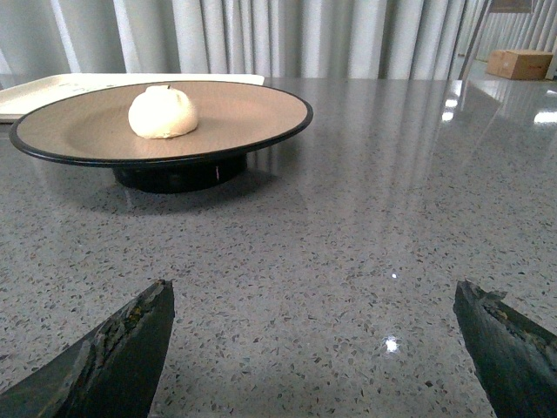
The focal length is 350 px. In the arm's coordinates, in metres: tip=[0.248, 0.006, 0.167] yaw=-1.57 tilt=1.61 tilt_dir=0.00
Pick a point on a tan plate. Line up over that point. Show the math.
Tan plate: pixel (83, 130)
Spot straight below the gripper: (305, 392)
Offset right in the picture ≈ -0.167 m
Offset up in the picture ≈ 0.202 m
Picture right, in the arm's axes = (cos(yaw), sin(yaw)) = (cos(-1.57), sin(-1.57)) = (0.001, -1.000)
Picture up, in the arm's axes = (-sin(yaw), cos(yaw)) = (1.000, 0.001)
Move = offset right × picture right + offset up × picture up = -0.167 × (0.001, -1.000) + 0.202 × (1.000, 0.001) = (0.202, 0.167) m
Target = tip + move = (0.248, 0.006) + (0.202, 0.167) = (0.450, 0.173) m
Distance to move = √(0.202² + 0.167²) = 0.262 m
Lined up before moving (within 0.02 m)? 0.262 ≥ 0.02, so no
